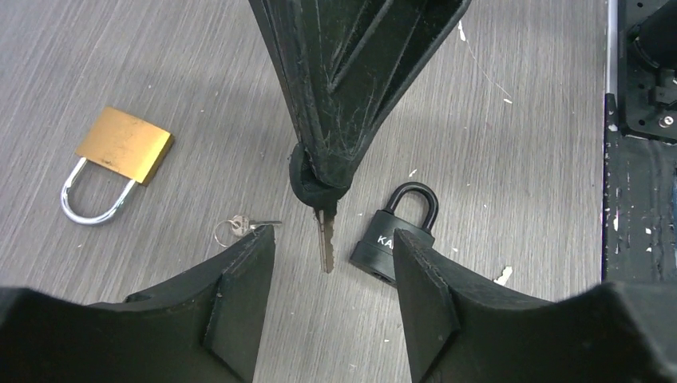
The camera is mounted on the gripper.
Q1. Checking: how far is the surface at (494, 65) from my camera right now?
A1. 13.7 inches

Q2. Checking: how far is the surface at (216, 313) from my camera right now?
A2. 2.9 inches

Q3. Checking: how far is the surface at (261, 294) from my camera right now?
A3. 4.6 inches

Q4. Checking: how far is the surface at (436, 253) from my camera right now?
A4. 4.4 inches

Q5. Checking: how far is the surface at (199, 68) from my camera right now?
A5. 13.1 inches

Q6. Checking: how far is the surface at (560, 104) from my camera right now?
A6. 13.4 inches

